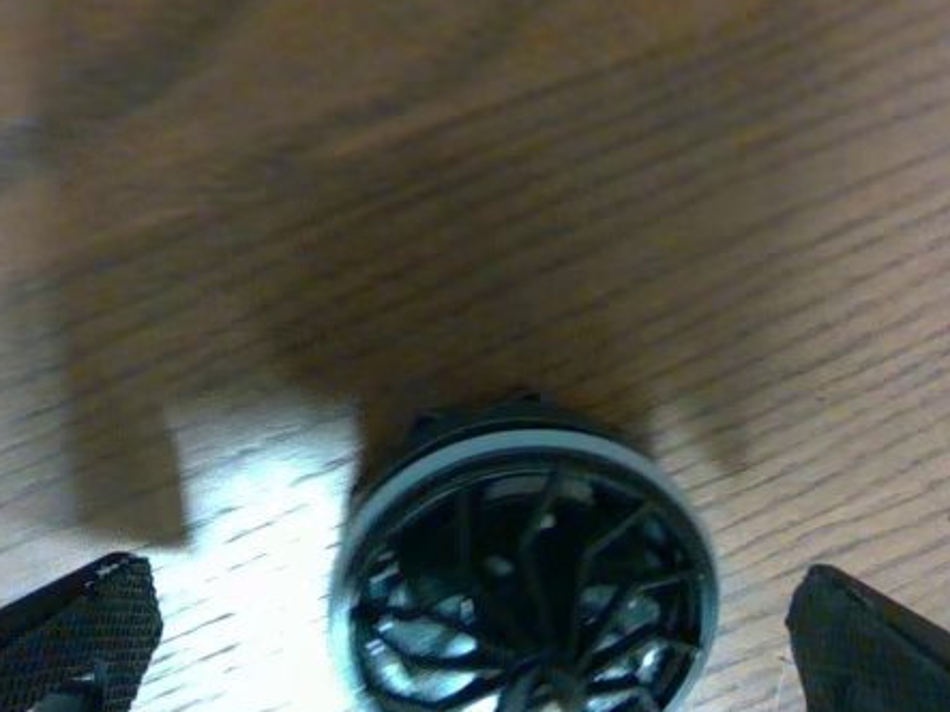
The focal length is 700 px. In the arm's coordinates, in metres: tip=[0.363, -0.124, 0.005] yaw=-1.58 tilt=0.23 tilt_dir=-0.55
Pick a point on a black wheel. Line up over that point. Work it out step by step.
Black wheel: at (526, 592)
Where the gripper would land: (464, 617)
Offset right in the picture ≈ 0.007 m
Offset up in the picture ≈ 0.008 m
Picture right, in the arm's axes = (cos(yaw), sin(yaw)) = (cos(-1.58), sin(-1.58)) = (-0.009, -1.000)
Picture up, in the arm's axes = (-sin(yaw), cos(yaw)) = (1.000, -0.009)
Move = offset right * picture right + offset up * picture up = 0.007 * (-0.009, -1.000) + 0.008 * (1.000, -0.009) = (0.008, -0.007) m
Goal = tip + move = (0.363, -0.124) + (0.008, -0.007) = (0.371, -0.131) m
Length of the move = sqrt(0.008^2 + (-0.007)^2) = 0.011 m
Lined up before the move (within 0.02 m)? 0.011 < 0.02, so yes
